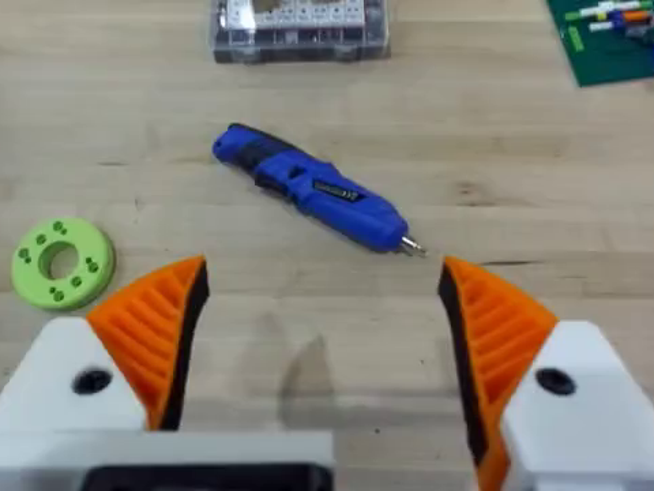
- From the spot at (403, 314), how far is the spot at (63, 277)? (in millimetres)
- ~339 mm
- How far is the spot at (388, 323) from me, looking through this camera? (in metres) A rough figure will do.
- About 0.50 m.
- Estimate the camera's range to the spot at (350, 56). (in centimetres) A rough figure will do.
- It's about 55 cm away.
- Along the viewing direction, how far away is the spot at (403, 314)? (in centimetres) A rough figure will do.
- Roughly 50 cm from the viewpoint.
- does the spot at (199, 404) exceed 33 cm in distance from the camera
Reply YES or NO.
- YES
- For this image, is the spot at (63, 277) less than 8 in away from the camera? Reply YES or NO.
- NO
